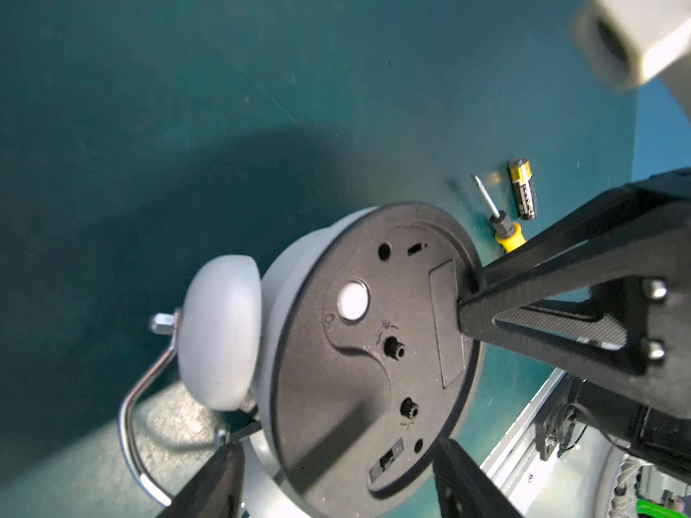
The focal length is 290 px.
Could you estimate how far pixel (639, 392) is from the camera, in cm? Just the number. 10.5
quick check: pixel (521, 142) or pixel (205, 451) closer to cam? pixel (205, 451)
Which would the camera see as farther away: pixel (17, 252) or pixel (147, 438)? pixel (147, 438)
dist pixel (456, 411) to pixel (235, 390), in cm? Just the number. 11.4
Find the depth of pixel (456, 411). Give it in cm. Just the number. 14.6
